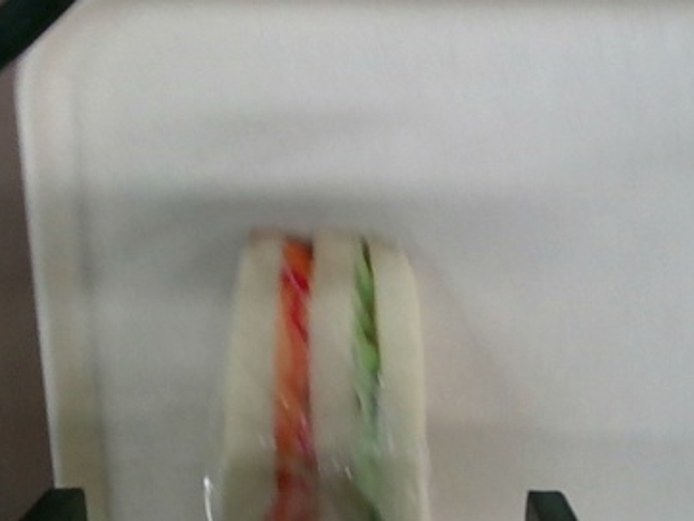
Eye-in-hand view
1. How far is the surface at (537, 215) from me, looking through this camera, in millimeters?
That's 207 millimeters.
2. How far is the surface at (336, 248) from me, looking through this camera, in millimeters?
That's 205 millimeters.
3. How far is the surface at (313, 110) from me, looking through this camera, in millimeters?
That's 208 millimeters.
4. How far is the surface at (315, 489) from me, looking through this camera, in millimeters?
That's 164 millimeters.
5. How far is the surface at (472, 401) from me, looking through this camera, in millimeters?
That's 222 millimeters.
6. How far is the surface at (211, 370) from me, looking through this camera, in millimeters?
That's 229 millimeters.
